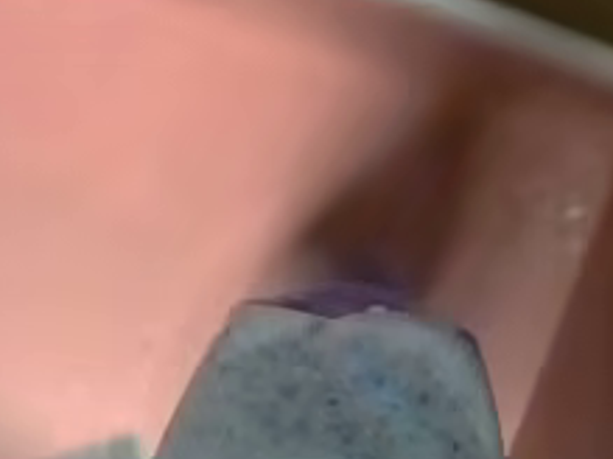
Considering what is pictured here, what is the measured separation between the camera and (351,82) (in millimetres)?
227

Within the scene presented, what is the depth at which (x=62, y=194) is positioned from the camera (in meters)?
0.23

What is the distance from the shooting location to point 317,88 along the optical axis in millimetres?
228

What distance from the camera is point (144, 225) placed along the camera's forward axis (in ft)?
0.76

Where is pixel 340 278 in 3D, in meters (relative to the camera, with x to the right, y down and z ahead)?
(0.009, 0.012, 0.228)

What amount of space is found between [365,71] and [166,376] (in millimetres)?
92

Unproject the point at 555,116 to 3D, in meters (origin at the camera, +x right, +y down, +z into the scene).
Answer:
(0.061, -0.028, 0.221)

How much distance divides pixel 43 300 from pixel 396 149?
0.322 feet

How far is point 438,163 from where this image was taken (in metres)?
0.23

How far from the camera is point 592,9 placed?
0.22 m

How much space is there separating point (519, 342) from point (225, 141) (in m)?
0.09

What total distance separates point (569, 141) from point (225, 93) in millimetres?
86

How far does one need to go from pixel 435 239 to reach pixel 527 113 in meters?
0.04

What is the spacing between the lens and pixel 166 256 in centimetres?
23.2

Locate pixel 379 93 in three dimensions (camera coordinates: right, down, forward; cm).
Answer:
(1.8, -3.4, 22.7)

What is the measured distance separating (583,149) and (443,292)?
0.161ft

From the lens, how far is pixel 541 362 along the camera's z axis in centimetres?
22.5

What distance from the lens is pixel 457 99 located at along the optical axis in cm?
22.5
